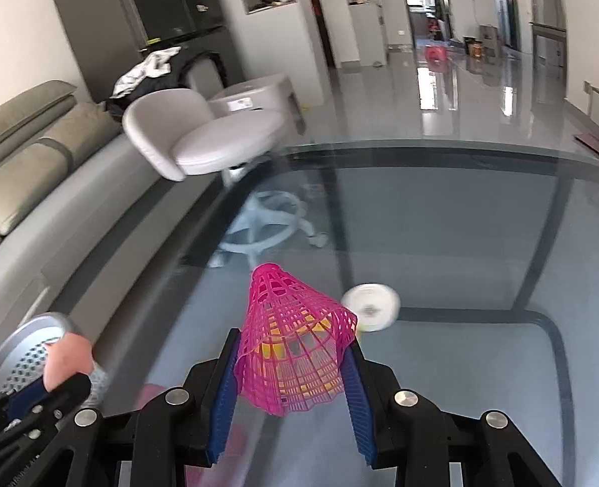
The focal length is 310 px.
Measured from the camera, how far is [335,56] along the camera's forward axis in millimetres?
3313

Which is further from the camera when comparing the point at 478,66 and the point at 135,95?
the point at 478,66

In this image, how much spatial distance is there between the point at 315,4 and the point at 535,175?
12.207ft

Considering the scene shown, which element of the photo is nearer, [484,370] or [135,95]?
[484,370]

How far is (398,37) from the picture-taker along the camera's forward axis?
4005 mm

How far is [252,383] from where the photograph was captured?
115 mm

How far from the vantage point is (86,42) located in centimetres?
118.4

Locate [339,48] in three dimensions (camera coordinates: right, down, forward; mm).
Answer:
(501, -2412, 3223)

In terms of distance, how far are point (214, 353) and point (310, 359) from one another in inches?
6.71

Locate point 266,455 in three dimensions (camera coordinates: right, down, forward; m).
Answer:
(-0.022, 0.148, 0.179)

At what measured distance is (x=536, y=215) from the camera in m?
0.300

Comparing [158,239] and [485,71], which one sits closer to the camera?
[158,239]

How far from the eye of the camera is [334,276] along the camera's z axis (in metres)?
0.299

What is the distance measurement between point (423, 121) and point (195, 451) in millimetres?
2147

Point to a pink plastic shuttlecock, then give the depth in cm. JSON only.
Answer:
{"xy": [291, 352], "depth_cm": 11.6}

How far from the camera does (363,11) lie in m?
2.891

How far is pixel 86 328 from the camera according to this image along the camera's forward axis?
64.4cm

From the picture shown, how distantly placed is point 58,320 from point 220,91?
1189 mm
